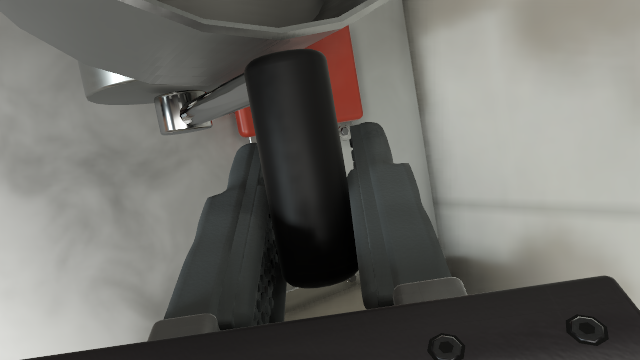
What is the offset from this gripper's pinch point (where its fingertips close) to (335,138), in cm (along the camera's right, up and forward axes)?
(0.5, 0.7, -3.9)

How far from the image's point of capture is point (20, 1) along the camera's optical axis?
0.369ft

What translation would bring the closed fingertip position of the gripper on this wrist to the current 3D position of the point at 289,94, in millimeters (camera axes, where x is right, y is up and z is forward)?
(-6, 17, -46)

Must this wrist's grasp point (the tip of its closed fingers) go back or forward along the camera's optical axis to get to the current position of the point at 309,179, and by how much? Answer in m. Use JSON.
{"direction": "back", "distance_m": 0.044}

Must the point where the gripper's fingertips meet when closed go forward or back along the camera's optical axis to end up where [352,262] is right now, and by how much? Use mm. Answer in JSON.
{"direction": "back", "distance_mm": 38}

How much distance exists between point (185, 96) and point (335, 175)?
0.097 meters

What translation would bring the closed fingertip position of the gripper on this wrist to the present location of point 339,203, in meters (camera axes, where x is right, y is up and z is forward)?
(0.006, -0.010, -0.040)

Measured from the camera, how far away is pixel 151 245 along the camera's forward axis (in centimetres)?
34.7

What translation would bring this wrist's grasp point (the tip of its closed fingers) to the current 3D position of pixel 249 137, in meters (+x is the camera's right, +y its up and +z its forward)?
(-0.059, 0.033, 0.234)

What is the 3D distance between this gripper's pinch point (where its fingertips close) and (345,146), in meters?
0.293

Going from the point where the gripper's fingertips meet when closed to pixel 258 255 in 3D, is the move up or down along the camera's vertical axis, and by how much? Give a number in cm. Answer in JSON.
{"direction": "down", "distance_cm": 2.1}

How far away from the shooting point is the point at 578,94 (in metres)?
0.354

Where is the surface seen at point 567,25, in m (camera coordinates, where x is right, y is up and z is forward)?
(0.194, 0.121, 0.351)

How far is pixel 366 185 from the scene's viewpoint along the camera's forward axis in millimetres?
113

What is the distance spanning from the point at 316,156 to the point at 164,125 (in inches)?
3.89

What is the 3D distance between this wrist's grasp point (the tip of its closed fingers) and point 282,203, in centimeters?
4.3

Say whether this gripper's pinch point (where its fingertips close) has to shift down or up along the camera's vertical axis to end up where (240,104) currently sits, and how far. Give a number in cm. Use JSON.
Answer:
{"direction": "up", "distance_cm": 1.9}

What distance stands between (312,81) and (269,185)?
0.028 meters

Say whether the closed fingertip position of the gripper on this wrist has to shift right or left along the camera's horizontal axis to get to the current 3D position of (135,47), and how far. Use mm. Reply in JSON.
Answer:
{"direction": "left", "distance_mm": 47}

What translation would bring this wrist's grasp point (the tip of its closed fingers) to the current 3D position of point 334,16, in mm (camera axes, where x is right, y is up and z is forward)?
(6, 52, 0)
